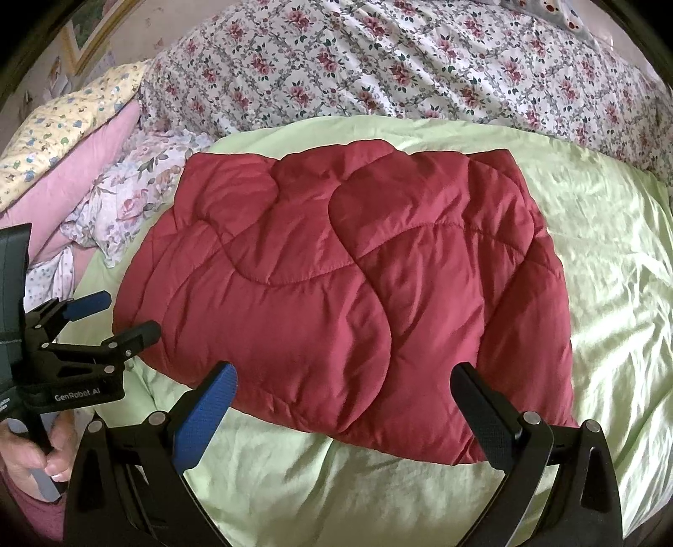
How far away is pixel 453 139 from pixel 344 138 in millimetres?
205

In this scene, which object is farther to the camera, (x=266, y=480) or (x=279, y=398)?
(x=266, y=480)

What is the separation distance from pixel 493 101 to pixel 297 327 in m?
0.540

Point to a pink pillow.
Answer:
(84, 180)

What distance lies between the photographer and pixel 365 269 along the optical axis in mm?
178

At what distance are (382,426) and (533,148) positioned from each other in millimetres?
535

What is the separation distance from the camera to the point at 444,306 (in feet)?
0.515

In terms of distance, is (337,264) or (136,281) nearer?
(337,264)

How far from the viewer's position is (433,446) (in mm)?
131

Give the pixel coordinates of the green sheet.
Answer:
(610, 253)

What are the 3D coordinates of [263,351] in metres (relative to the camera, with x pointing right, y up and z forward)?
(-0.052, -0.043, 0.165)

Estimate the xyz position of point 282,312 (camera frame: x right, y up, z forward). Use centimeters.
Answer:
(-4.0, -1.6, 17.2)

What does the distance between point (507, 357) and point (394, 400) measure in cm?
7.8

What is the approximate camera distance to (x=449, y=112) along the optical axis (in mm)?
408

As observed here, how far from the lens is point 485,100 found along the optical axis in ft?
1.148

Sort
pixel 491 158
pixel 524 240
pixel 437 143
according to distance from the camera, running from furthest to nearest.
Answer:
pixel 437 143
pixel 491 158
pixel 524 240

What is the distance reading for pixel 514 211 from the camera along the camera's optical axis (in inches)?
7.09

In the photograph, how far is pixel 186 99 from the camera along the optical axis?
45.0 centimetres

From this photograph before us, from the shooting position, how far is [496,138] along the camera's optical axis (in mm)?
371
